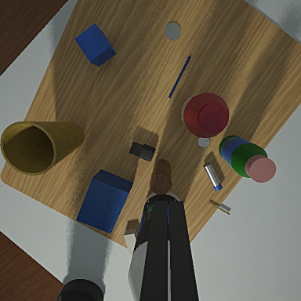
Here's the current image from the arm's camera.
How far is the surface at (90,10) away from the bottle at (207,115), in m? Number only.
0.242

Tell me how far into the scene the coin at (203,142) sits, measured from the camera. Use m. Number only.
0.312

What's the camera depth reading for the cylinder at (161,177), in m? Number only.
0.257

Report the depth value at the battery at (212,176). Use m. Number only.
0.312

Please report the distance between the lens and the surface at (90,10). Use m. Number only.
0.284

